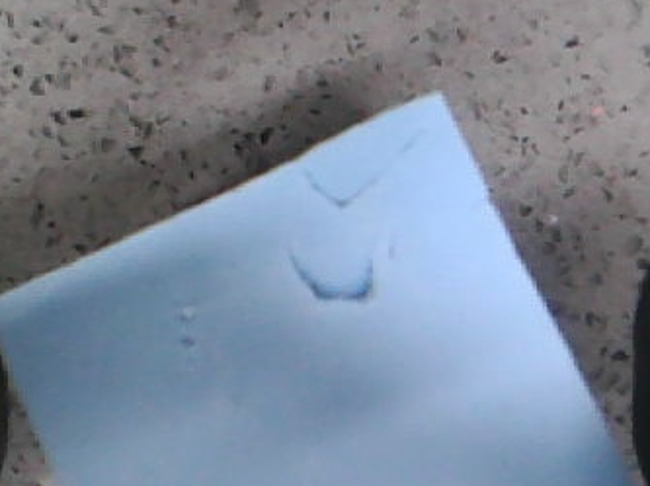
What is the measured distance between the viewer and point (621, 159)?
0.571ft

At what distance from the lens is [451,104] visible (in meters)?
0.17

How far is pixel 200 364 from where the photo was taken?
0.366 feet

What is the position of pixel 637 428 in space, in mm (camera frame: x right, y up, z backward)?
(35, -21, -109)

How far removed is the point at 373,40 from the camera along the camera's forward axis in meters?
0.17

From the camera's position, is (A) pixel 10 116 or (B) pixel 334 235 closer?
(B) pixel 334 235

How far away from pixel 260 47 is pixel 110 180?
0.04 metres

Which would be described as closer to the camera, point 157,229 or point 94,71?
point 157,229

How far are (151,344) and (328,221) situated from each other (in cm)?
2.5

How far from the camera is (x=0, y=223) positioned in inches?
6.67

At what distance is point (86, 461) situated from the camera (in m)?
0.11

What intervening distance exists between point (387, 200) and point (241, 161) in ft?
0.21

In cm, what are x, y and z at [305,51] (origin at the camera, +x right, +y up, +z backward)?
(-0.4, 3.5, -17.2)

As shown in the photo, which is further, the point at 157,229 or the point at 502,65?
the point at 502,65

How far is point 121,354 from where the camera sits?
0.11 metres

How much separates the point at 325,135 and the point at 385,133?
5.9 cm

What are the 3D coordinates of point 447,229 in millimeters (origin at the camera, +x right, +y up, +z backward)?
(15, 2, -114)

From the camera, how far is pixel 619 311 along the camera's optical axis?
174 mm

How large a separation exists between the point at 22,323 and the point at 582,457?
0.217 feet

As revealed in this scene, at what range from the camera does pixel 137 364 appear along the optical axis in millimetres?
111
